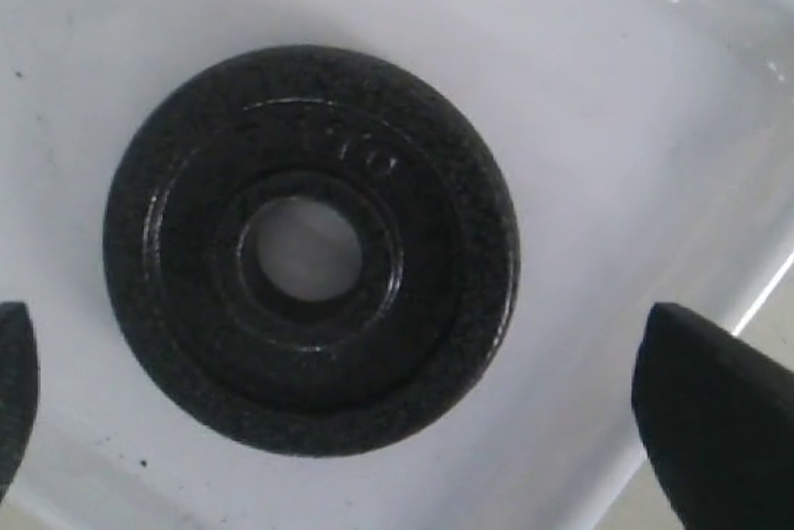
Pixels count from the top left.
The lateral correction needed for the white tray located at (60,5) is to the left.
Looking through the wrist camera, the vertical separation between the gripper's forward line and the white tray located at (60,5) is 0.046 m up.
Measured at the fingertips, my distance to the black plate located at (308,251) is 0.051 m.
